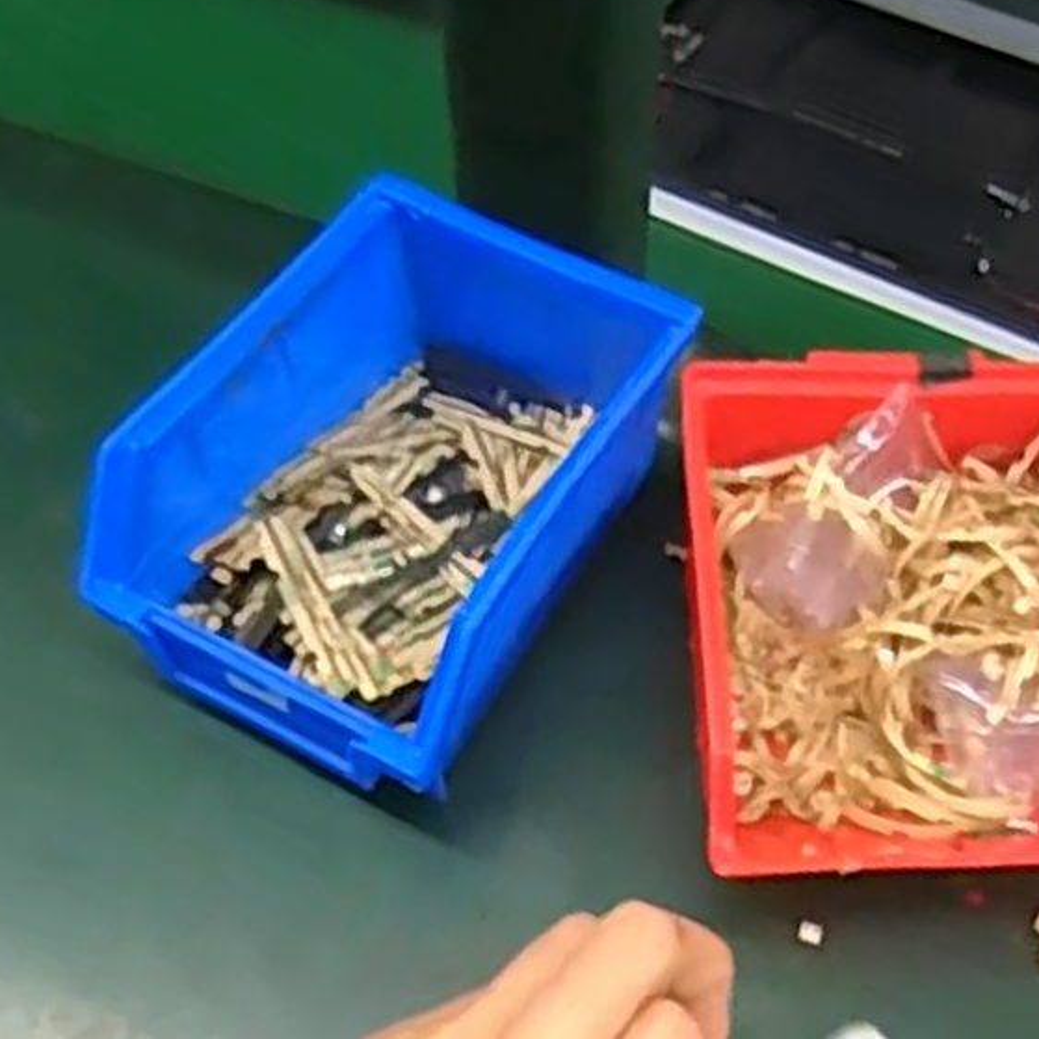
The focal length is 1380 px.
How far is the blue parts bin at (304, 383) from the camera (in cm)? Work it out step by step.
Opposite edges: (521, 232), (217, 711)
True size ≈ 15.6 cm
Size in pixels = sqrt((521 - 217)^2 + (711 - 232)^2) = 567 px
Distance from the camera = focal length * true size / size in pixels = 1380 * 15.6 / 567 = 38.0 cm
